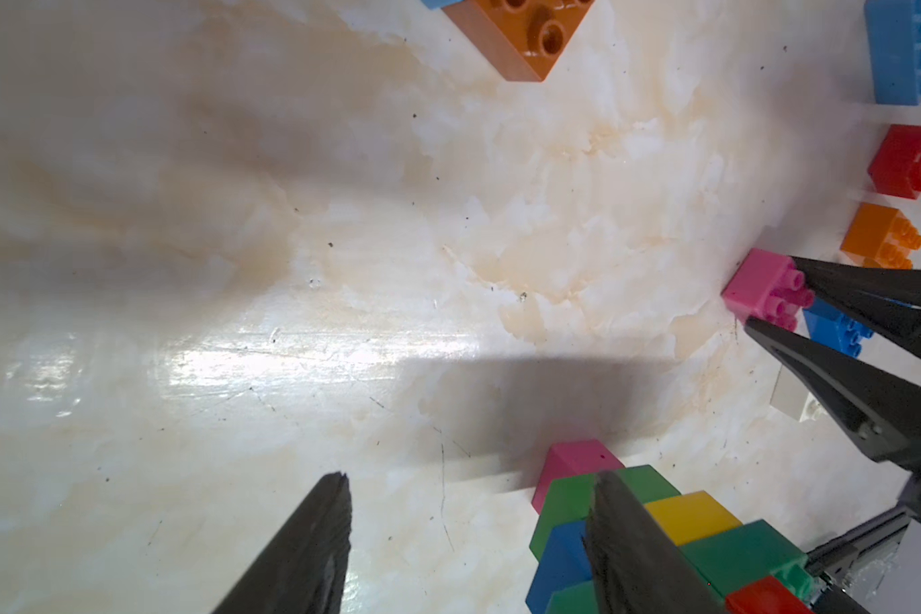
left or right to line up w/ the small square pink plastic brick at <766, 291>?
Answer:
Right.
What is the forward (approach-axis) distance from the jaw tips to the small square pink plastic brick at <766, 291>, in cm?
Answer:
13.0 cm.
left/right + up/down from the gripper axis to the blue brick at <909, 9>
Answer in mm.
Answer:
Right 216 mm, up 86 mm.
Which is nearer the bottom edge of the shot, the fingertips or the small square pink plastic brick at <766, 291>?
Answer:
The fingertips.
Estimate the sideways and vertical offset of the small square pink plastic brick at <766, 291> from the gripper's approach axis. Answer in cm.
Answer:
Right 15.2 cm, down 3.3 cm.
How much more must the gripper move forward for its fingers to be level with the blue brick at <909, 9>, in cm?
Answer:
18.0 cm.
